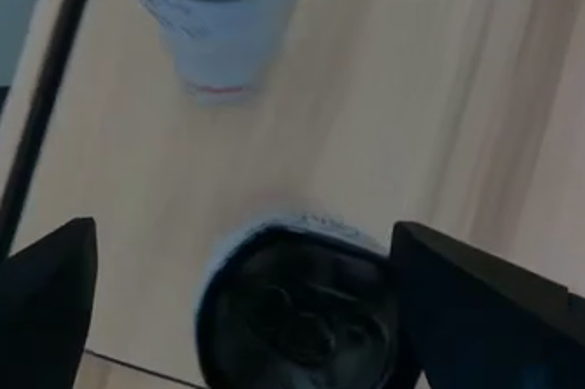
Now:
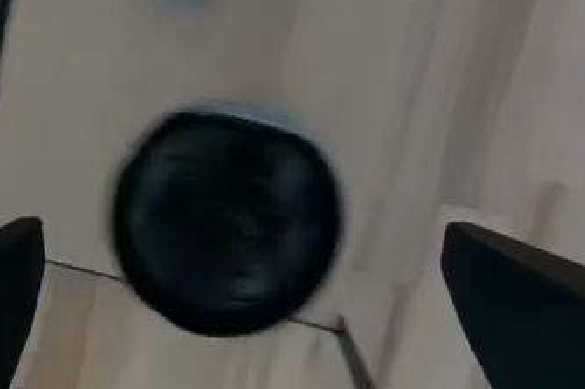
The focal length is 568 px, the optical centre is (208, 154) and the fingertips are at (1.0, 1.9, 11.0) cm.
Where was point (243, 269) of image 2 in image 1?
[323, 381]
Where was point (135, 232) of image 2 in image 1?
[216, 339]
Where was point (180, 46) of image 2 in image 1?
[220, 144]
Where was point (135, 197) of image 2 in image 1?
[221, 305]
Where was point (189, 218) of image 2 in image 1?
[276, 328]
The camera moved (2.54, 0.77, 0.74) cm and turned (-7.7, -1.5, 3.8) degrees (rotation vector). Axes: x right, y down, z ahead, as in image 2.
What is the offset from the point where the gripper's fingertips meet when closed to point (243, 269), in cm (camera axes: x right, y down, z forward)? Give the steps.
Match in image 1: (323, 381)
Lens distortion: small
Without the rotation = (323, 381) rotated by (7.7, 1.5, -3.8) degrees = (345, 289)
Parallax in x = 345 - 243 = 102 px
Pixels from centre = 345 - 208 = 137 px
Depth = (focal length × move right - pixels from centre × move ahead) / parallax = (568 × 2.54 - 137 × 0.74) / 102 = (1442.72 - 101.38) / 102 = 1341.34 / 102 = 13.2 cm
Right of the camera = (x - centre x) × depth / focal length = (243 - 208) × 13.2 / 568 = 0.8 cm
Down from the camera = (y - centre y) × depth / focal length = (269 - 154) × 13.2 / 568 = 2.7 cm
From the fingertips = (right, down, depth) - fingertips = (0.8, 2.7, 13.2) - (1.0, 1.9, 11.0) = (-0.2, 0.8, 2.2) cm
If I closed now, would that point be between the fingertips? no
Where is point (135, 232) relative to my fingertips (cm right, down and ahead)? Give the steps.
Match in image 1: (216, 339)
Lens distortion: small
Without the rotation = (216, 339) rotated by (7.7, 1.5, -3.8) degrees = (240, 256)
Parallax in x = 240 - 135 = 105 px
Pixels from centre = 240 - 208 = 32 px
Depth = (focal length × move right - pixels from centre × move ahead) / parallax = (568 × 2.54 - 32 × 0.74) / 105 = (1442.72 - 23.68) / 105 = 1419.04 / 105 = 13.5 cm
Right of the camera = (x - centre x) × depth / focal length = (135 - 208) × 13.5 / 568 = -1.7 cm
Down from the camera = (y - centre y) × depth / focal length = (232 - 154) × 13.5 / 568 = 1.9 cm
From the fingertips = (right, down, depth) - fingertips = (-1.7, 1.9, 13.5) - (1.0, 1.9, 11.0) = (-2.7, 0.0, 2.5) cm
If I closed now, would that point be between the fingertips? no
